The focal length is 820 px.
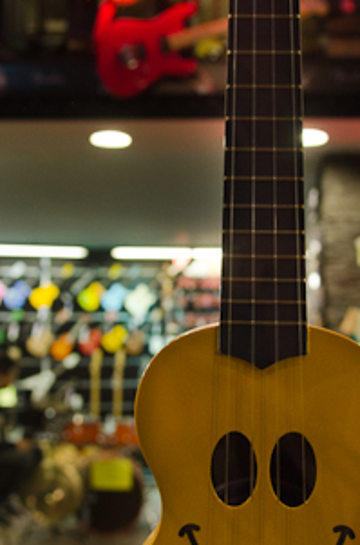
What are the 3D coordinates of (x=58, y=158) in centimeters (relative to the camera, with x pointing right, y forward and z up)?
(-77, 523, 73)

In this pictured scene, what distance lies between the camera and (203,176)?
5262 millimetres

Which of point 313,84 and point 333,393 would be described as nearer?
point 333,393

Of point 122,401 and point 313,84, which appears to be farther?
point 122,401

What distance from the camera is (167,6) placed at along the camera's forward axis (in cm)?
426

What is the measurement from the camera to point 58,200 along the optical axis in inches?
271

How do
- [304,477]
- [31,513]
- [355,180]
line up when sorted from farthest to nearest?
[31,513]
[355,180]
[304,477]

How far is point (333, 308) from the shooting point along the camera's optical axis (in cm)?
550

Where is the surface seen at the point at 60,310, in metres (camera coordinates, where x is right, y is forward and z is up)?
(-1.42, 9.72, -0.45)

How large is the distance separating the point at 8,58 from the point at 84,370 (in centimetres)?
561

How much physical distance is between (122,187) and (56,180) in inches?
18.9

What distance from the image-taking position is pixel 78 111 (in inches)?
169

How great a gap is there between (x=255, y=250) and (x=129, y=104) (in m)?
3.41

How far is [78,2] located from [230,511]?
4411 millimetres

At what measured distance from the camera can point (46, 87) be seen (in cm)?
434

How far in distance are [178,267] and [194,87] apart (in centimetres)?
525

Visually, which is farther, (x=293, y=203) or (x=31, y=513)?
(x=31, y=513)

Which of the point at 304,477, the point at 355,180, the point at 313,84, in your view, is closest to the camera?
the point at 304,477

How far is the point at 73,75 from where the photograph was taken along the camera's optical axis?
14.4 feet

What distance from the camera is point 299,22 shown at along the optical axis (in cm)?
98

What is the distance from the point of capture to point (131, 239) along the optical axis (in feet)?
32.0

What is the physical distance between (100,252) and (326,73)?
640cm

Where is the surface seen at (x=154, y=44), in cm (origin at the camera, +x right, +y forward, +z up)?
(-12, 397, 111)
